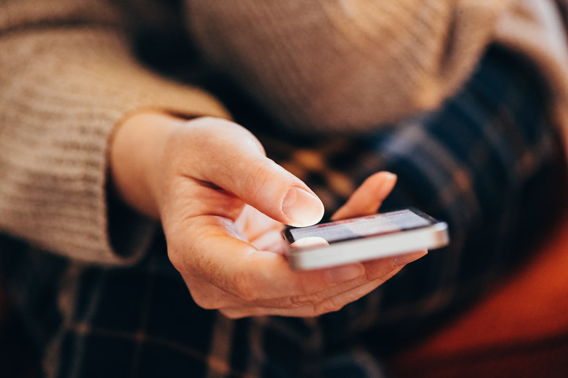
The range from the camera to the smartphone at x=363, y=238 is 18.1 centimeters.
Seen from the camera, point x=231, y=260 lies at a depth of 20.3 centimeters.
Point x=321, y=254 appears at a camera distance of 17.4 centimeters.
